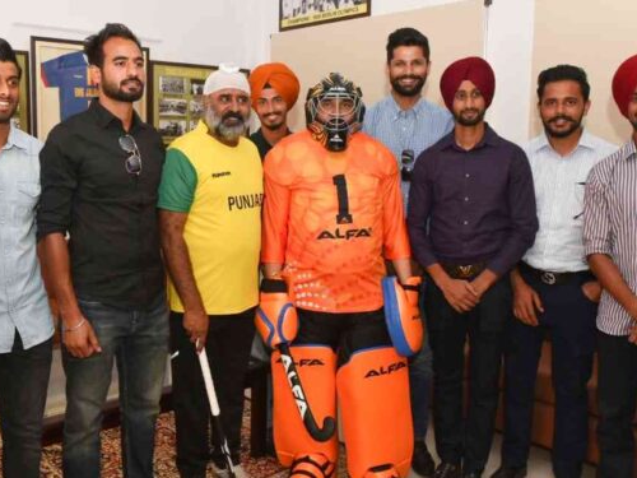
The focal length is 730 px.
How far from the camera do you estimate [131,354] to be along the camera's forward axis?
2418 mm

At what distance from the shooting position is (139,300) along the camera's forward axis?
7.64 feet

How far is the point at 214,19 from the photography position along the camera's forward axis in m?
4.90

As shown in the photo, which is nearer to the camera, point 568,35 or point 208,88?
point 208,88

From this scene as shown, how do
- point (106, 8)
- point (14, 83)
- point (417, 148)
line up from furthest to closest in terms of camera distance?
point (106, 8)
point (417, 148)
point (14, 83)

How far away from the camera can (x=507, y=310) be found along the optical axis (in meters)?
2.83

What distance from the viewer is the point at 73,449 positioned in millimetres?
2310

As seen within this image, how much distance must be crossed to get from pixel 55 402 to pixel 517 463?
1.91 metres

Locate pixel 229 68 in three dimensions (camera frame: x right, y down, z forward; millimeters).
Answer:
(-332, -640, 2707)

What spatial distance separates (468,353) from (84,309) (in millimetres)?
1711

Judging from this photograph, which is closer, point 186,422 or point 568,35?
point 186,422

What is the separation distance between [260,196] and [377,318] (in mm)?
596

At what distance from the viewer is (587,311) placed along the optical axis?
9.04ft

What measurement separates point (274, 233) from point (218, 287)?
27cm

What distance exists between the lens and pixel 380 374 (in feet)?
8.20

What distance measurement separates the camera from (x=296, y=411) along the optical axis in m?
2.49

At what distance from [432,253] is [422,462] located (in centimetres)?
92

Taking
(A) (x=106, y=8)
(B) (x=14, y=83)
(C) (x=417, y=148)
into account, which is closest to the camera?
(B) (x=14, y=83)

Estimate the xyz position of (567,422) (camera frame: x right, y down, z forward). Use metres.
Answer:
(0.93, 0.69, 2.80)

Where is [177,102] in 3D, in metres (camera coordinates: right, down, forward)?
(-0.93, -0.90, 4.73)

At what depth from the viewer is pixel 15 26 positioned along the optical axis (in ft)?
13.0

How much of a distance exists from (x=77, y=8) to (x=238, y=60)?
48.1 inches

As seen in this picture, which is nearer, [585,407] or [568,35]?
[585,407]
